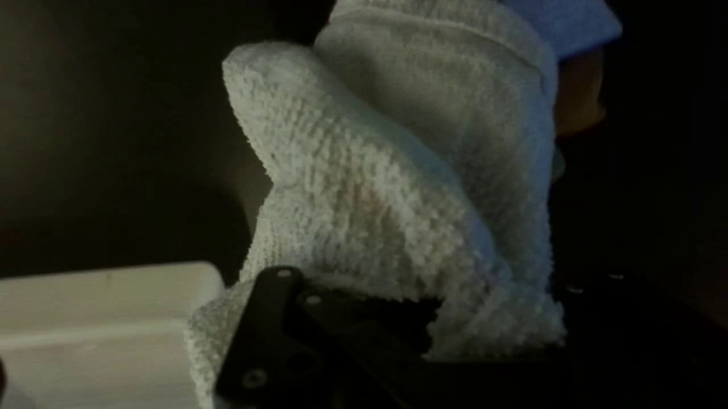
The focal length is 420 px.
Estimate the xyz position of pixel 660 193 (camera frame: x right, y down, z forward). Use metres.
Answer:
(0.277, -0.012, 0.394)

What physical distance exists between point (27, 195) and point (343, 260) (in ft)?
1.086

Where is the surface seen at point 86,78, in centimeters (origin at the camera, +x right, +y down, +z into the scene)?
(-18.6, -8.6, 27.8)

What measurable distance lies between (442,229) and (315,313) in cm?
4.0

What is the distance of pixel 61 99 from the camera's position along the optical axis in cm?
28.5

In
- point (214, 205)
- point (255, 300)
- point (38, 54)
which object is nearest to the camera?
point (255, 300)

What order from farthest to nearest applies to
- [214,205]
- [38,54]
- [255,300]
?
[214,205]
[38,54]
[255,300]

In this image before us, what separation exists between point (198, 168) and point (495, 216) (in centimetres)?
26.6

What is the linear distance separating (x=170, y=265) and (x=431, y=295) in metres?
0.340

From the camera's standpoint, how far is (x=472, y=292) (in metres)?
0.107

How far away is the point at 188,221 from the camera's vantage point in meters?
0.359

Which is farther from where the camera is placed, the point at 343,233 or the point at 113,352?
the point at 113,352

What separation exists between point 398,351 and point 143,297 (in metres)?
0.330

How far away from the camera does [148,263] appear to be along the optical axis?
0.385 m

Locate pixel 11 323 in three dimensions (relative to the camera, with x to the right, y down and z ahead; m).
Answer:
(-0.272, 0.090, 0.320)

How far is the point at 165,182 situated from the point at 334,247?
259 millimetres

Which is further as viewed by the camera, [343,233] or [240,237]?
[240,237]

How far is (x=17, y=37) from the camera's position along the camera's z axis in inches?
10.22

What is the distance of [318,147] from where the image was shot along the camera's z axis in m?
0.129

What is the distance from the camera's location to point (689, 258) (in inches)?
17.81

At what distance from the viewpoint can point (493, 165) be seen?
0.134 metres

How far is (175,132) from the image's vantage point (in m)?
0.308
